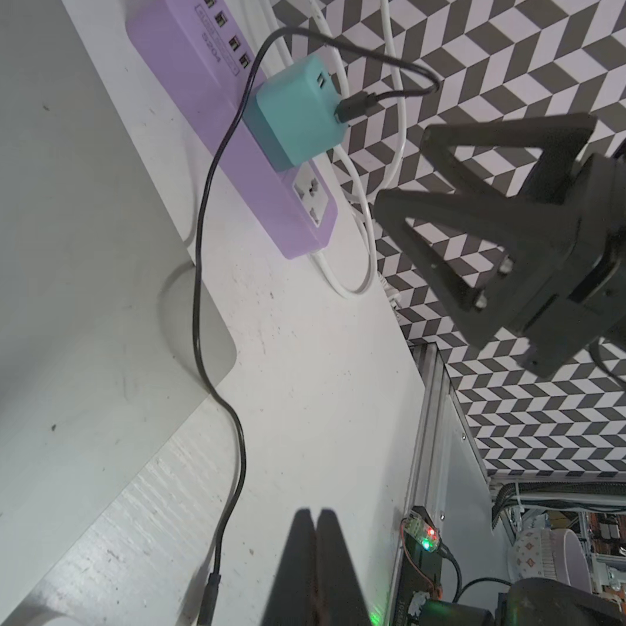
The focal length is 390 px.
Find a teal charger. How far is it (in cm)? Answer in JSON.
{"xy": [296, 128], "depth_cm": 23.3}
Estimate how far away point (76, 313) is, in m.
0.154
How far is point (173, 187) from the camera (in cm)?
22.6
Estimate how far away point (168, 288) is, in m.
0.195
